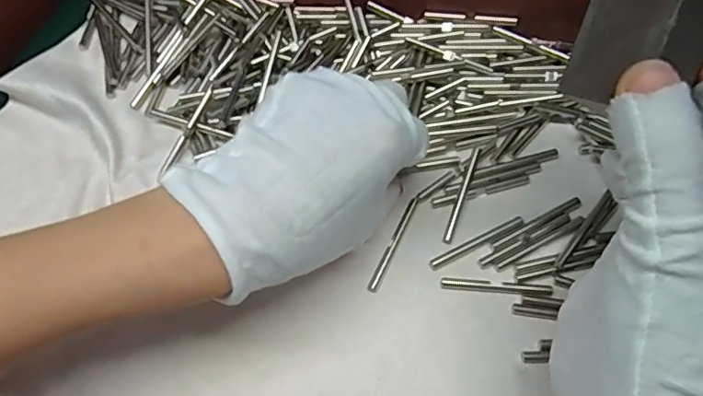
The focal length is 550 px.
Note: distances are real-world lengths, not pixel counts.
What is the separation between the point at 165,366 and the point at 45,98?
172 millimetres

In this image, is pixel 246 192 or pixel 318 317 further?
pixel 318 317

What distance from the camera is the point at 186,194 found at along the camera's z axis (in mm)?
201

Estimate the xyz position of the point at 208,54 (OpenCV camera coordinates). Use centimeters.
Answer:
(-8.6, -8.6, 32.9)

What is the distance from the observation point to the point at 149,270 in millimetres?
189

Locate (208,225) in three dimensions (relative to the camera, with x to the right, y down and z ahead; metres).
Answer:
(-0.051, 0.010, 0.196)

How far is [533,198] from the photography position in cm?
28.8

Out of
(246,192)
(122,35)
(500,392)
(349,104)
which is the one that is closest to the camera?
(246,192)

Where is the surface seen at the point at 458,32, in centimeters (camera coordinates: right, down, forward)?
(6.3, -9.7, 32.3)

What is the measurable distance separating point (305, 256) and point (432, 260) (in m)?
0.086

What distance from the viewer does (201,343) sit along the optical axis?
262 mm

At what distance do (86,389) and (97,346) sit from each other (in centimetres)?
1.9

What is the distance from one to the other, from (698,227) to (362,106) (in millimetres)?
126

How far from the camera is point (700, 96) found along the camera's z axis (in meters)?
0.201

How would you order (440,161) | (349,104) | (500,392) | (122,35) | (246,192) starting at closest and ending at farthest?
(246,192), (349,104), (500,392), (440,161), (122,35)

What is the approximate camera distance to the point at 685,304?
148mm

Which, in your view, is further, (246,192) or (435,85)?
(435,85)

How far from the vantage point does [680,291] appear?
14.8cm

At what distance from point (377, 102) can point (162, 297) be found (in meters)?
0.113

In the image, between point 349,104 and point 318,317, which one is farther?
point 318,317

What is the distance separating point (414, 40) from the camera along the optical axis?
0.322m

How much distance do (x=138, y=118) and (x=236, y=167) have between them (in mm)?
140

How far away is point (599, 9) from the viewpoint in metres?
0.165
